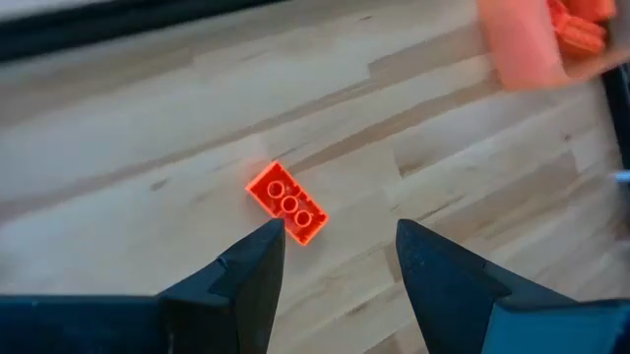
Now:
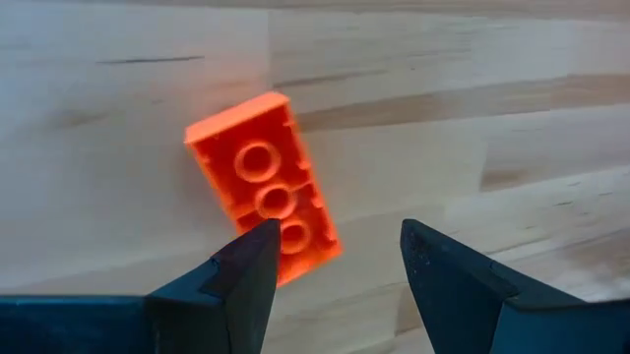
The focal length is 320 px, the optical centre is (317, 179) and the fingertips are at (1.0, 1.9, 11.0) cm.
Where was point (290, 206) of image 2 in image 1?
[296, 204]
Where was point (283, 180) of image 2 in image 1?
[289, 194]
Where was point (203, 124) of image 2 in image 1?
[252, 182]
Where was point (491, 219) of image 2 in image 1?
[419, 191]
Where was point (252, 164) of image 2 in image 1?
[274, 191]
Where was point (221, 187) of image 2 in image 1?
[267, 201]
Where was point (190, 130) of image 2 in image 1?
[247, 186]
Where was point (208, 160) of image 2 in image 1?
[256, 194]
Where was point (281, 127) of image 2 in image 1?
[280, 172]
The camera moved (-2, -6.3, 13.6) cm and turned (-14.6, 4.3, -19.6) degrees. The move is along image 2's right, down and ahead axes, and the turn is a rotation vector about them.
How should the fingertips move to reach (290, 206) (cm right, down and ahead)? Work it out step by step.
Match in image 1: (296, 204)
Lens distortion: small
With the camera's turn undone = (296, 204) rotated by (14.6, -4.3, 19.6) degrees = (278, 110)
Parallax in y = 110 - 206 = -96 px
Pixels from centre = 110 - 179 = -69 px
Depth = (focal length · move down - pixels from centre · move ahead) / parallax = (320 · (-6.3) - (-69) · 13.6) / (-96) = (-2016 - (-938.4)) / (-96) = -1077.6 / (-96) = 11.2 cm
Right of the camera = (x - centre x) · depth / focal length = (290 - 317) · 11.2 / 320 = -0.9 cm
Down from the camera = (y - centre y) · depth / focal length = (206 - 179) · 11.2 / 320 = 0.9 cm
From the fingertips = (right, down, depth) - fingertips = (-0.9, 0.9, 11.2) - (1.0, 1.9, 11.0) = (-1.9, -1.0, 0.2) cm
Is that point where the fingertips would close? maybe
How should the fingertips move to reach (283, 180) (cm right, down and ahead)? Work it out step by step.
Match in image 1: (289, 194)
Lens distortion: small
With the camera's turn undone = (289, 194) rotated by (14.6, -4.3, 19.6) degrees = (275, 98)
Parallax in y = 98 - 180 = -82 px
Pixels from centre = 98 - 179 = -81 px
Depth = (focal length · move down - pixels from centre · move ahead) / parallax = (320 · (-6.3) - (-81) · 13.6) / (-82) = (-2016 - (-1101.6)) / (-82) = -914.4 / (-82) = 11.2 cm
Right of the camera = (x - centre x) · depth / focal length = (283 - 317) · 11.2 / 320 = -1.2 cm
Down from the camera = (y - centre y) · depth / focal length = (180 - 179) · 11.2 / 320 = 0.0 cm
From the fingertips = (right, down, depth) - fingertips = (-1.2, 0.0, 11.2) - (1.0, 1.9, 11.0) = (-2.2, -1.9, 0.2) cm
Is that point where the fingertips would close? maybe
